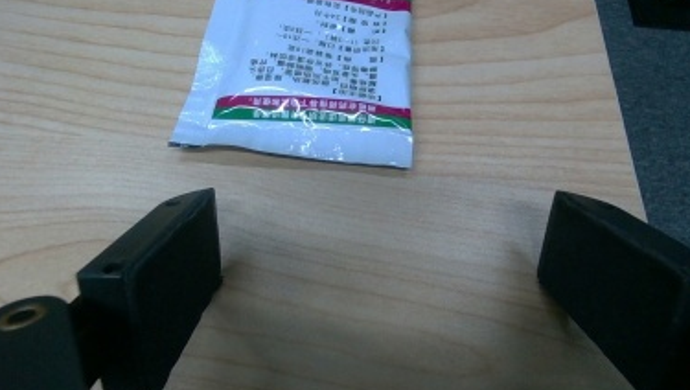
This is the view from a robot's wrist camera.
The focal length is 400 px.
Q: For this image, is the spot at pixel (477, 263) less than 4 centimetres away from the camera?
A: no
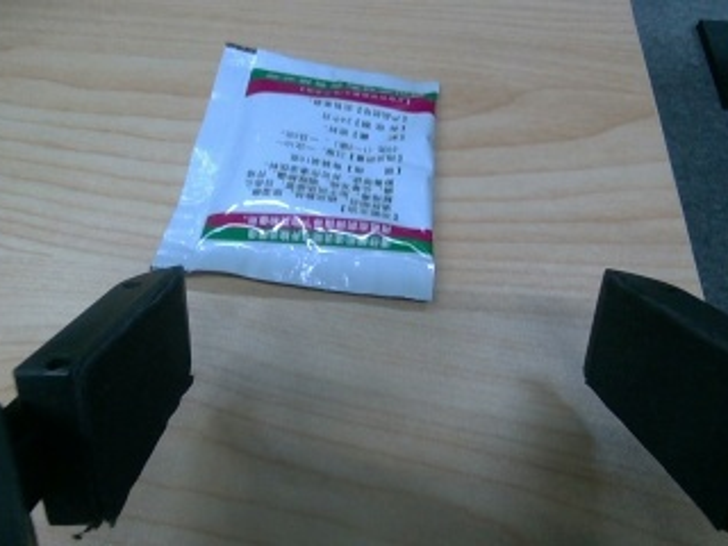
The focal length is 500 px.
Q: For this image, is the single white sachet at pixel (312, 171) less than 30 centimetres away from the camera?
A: yes
